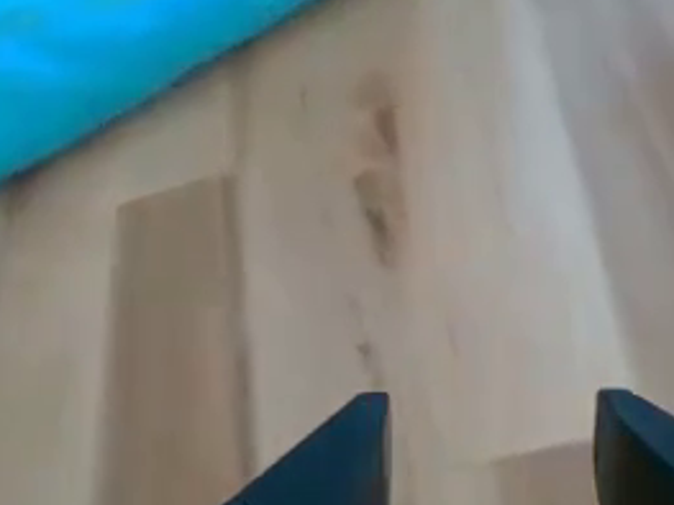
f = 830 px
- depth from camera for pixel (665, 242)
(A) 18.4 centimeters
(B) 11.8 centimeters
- (A) 18.4 centimeters
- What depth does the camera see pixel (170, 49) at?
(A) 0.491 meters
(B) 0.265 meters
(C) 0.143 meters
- (B) 0.265 meters
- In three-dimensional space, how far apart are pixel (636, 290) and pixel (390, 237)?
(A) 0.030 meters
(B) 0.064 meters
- (B) 0.064 meters
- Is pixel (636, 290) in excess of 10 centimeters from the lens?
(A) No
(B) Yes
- (B) Yes
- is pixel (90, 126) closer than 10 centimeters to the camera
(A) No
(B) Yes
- (A) No
